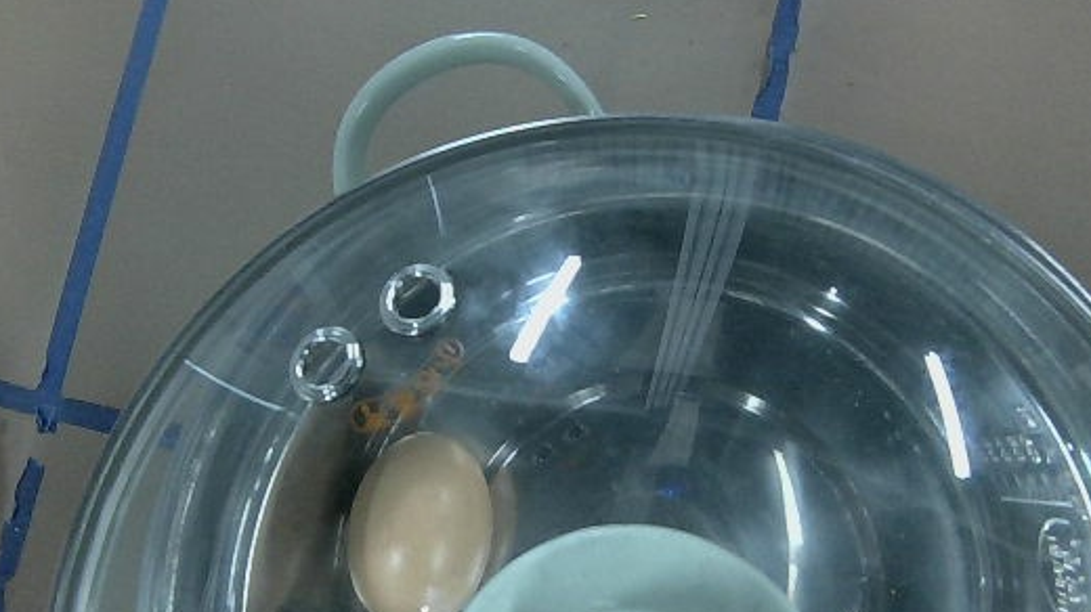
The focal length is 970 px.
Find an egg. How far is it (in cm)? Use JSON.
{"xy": [418, 525], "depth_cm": 27.3}
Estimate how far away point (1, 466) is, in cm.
37.0
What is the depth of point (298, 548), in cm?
25.2
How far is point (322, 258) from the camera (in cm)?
22.9
